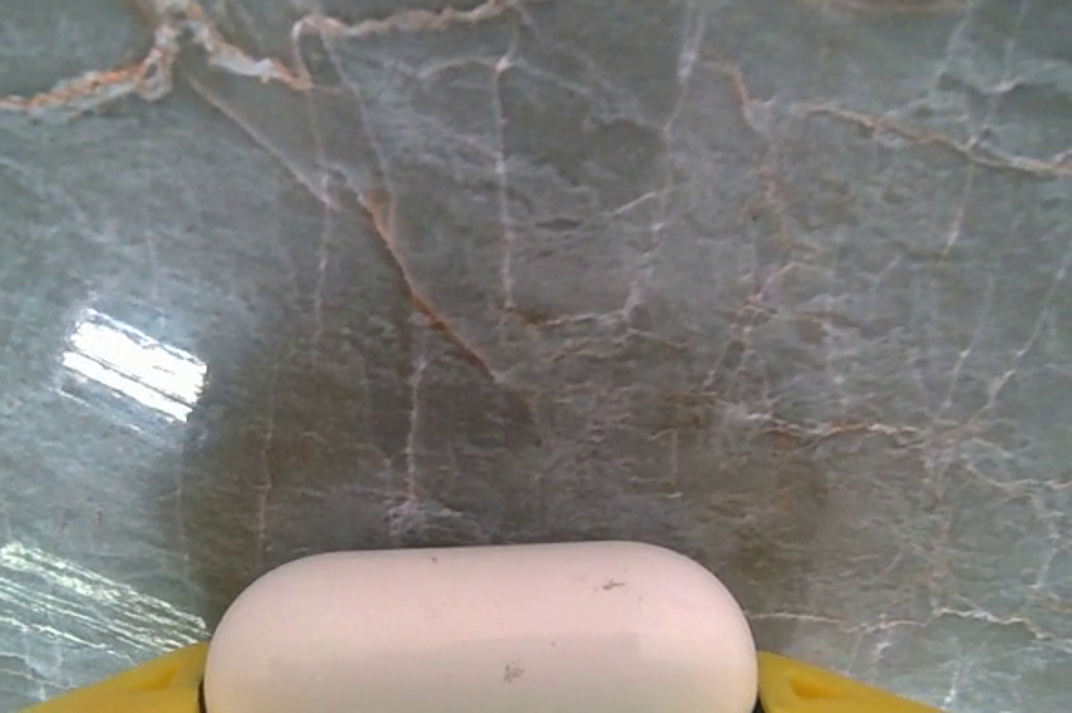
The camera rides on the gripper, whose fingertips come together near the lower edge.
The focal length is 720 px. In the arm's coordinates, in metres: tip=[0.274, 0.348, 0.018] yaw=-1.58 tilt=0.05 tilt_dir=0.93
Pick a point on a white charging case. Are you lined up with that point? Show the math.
White charging case: pixel (480, 681)
Where the gripper would land: (496, 687)
Offset right in the image ≈ -0.001 m
Offset up in the image ≈ 0.019 m
Image right, in the arm's axes = (cos(yaw), sin(yaw)) = (cos(-1.58), sin(-1.58)) = (-0.009, -1.000)
Image up, in the arm's axes = (-sin(yaw), cos(yaw)) = (1.000, -0.009)
Move = offset right × image right + offset up × image up = -0.001 × (-0.009, -1.000) + 0.019 × (1.000, -0.009) = (0.019, 0.001) m
Target = tip + move = (0.274, 0.348) + (0.019, 0.001) = (0.293, 0.349) m
Distance to move = √(0.019² + 0.001²) = 0.019 m
Lined up (within 0.02 m)? 0.019 < 0.02, so yes
